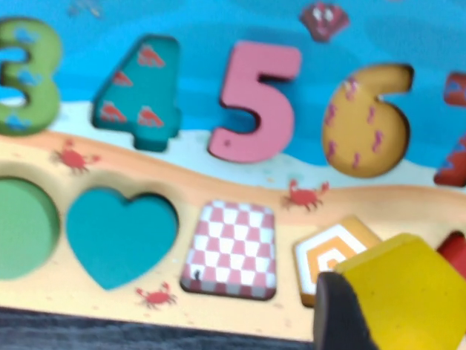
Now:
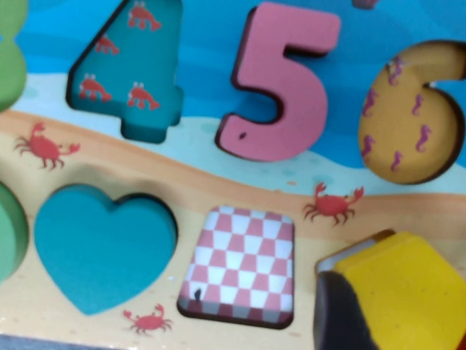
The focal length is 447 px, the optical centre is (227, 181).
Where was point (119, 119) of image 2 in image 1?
[131, 134]
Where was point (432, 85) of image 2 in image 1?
[382, 98]
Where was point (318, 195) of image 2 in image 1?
[292, 189]
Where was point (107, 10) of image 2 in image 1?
[120, 51]
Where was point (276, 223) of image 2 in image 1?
[259, 214]
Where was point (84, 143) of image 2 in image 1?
[105, 154]
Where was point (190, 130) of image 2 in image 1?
[187, 141]
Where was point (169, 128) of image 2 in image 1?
[170, 140]
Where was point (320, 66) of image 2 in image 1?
[287, 88]
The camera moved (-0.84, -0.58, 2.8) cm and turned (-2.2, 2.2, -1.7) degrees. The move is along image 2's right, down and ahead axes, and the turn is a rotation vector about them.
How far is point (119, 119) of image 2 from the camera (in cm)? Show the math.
Match in image 1: (131, 134)
Lens distortion: small
Corrected for the turn = (131, 134) rotated by (2.2, -2.2, 1.7) degrees = (114, 113)
Disparity in y = 113 - 119 = -6 px, too small to triangulate
Depth by eye ~ 11.1 cm
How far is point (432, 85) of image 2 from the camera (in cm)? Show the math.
Match in image 1: (382, 98)
Lens distortion: small
Corrected for the turn = (382, 98) rotated by (2.2, -2.2, 1.7) degrees = (367, 86)
Disparity in x = 367 - 432 = -65 px
Pixels from centre = 367 - 227 = 140 px
Depth = (focal length * move right - pixels from centre * move ahead) / disparity = (447 * (-0.84) - 140 * 2.8) / (-65) = (-375.48 - 392) / (-65) = -767.48 / (-65) = 11.8 cm
